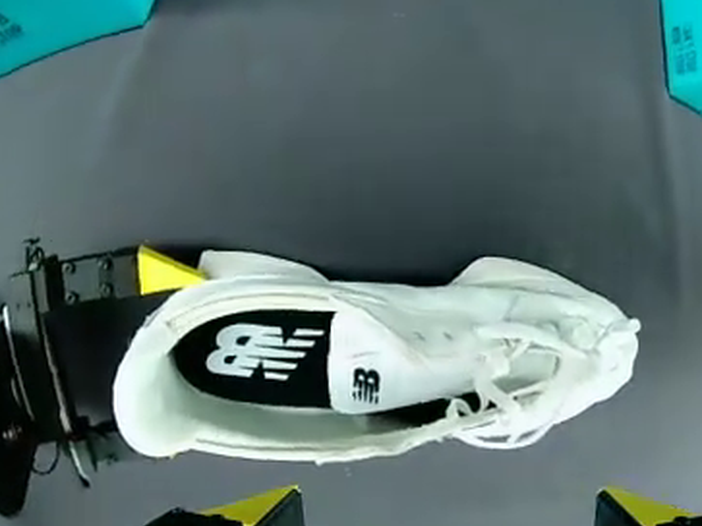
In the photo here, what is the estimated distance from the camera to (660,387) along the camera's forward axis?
0.27m

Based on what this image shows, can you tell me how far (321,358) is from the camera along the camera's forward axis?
0.680 ft

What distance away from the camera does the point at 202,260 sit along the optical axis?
0.747 feet

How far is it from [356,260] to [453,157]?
0.09m

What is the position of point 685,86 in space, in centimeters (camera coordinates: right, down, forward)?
(25.1, -16.6, 22.6)

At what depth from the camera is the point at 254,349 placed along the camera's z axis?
201 millimetres

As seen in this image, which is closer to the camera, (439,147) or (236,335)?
(236,335)

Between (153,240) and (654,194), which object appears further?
(654,194)

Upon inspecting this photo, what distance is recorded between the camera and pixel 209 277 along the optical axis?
0.22 metres

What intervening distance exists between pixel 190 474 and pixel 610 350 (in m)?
0.28

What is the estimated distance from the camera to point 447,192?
243 mm

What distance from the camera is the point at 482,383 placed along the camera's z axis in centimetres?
16.8

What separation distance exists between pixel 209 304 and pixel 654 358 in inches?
13.13

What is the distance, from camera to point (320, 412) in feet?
0.66

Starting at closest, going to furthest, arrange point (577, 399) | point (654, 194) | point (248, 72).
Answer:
point (577, 399), point (248, 72), point (654, 194)

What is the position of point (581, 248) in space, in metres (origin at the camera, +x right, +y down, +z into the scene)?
(0.158, -0.015, 0.252)

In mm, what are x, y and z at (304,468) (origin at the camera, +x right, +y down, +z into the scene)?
(-37, 135, 249)

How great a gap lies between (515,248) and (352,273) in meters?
0.11

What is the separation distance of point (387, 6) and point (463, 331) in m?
0.21

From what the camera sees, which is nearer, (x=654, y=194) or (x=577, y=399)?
(x=577, y=399)

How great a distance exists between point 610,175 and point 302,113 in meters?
0.21

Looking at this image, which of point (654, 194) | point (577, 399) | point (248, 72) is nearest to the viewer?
point (577, 399)

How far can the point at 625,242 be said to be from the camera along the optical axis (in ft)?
0.83
